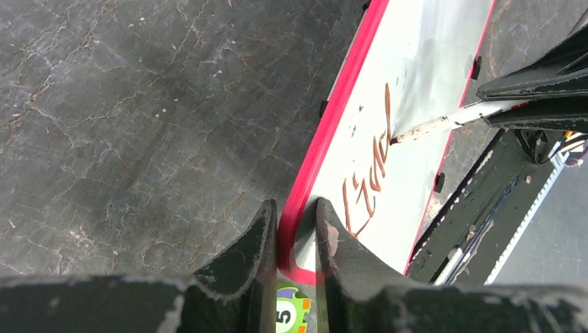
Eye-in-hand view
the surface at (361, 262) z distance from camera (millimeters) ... 85
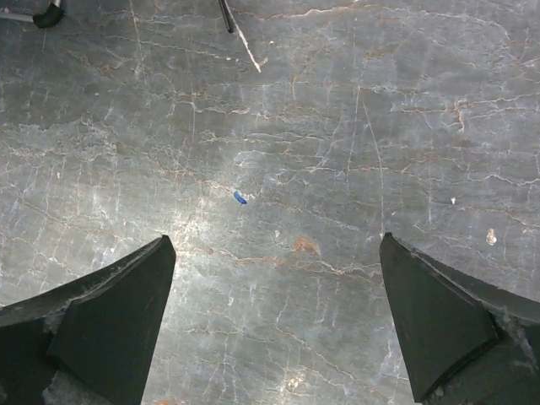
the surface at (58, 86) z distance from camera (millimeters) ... 312
